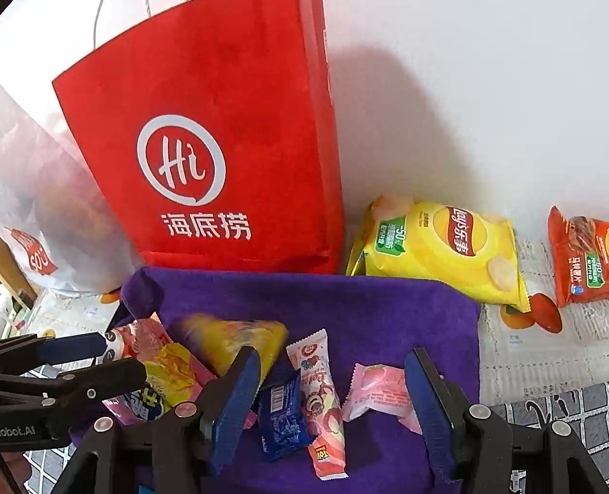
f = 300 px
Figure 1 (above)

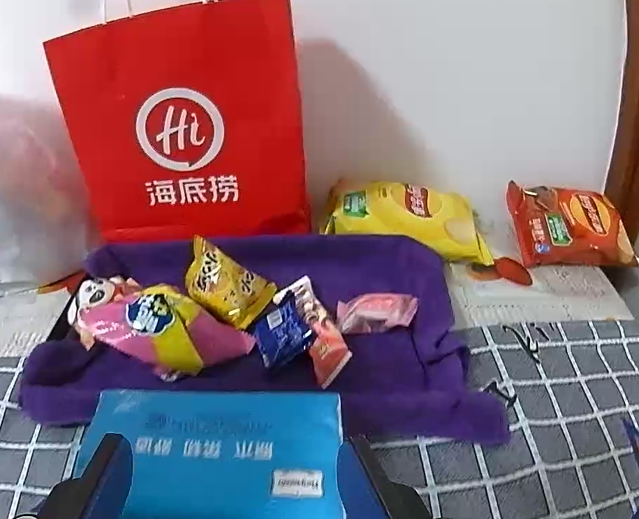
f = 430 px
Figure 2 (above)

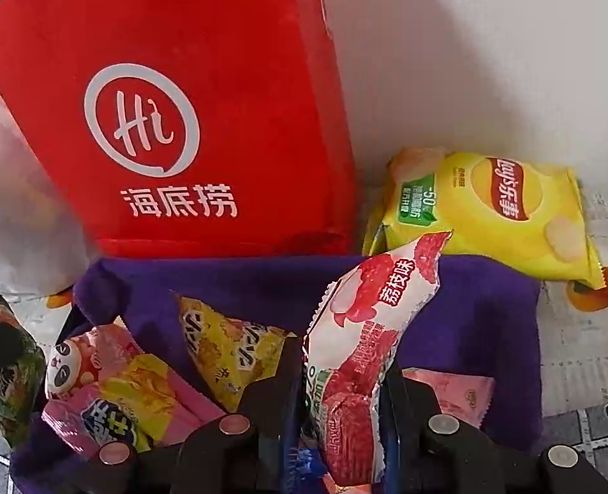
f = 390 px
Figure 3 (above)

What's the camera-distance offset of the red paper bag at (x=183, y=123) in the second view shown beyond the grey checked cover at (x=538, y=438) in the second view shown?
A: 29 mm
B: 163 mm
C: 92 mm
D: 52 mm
C
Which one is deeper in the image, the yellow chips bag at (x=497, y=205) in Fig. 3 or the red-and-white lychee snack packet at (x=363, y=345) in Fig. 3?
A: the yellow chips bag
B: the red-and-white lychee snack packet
A
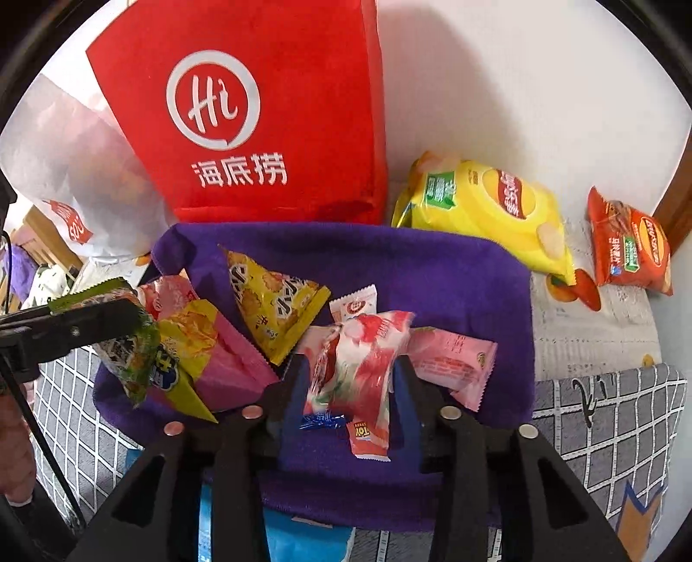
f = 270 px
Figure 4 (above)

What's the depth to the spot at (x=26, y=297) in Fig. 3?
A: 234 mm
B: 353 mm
B
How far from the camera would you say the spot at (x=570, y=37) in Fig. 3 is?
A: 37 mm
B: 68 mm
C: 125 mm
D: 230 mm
D
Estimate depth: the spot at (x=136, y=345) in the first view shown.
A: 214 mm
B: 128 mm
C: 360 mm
A
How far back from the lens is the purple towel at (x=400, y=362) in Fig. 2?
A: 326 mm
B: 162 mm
A
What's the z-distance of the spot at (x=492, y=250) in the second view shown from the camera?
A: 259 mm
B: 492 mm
B
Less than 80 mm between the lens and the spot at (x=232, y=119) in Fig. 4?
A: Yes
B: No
B
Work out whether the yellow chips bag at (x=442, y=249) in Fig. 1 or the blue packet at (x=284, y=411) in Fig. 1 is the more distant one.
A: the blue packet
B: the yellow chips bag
B
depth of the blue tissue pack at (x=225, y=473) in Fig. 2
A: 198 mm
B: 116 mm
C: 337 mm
A
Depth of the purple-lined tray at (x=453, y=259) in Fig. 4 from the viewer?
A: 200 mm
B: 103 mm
A
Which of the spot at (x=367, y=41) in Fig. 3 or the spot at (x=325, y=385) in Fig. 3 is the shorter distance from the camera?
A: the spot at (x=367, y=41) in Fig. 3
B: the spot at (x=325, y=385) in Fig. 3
B
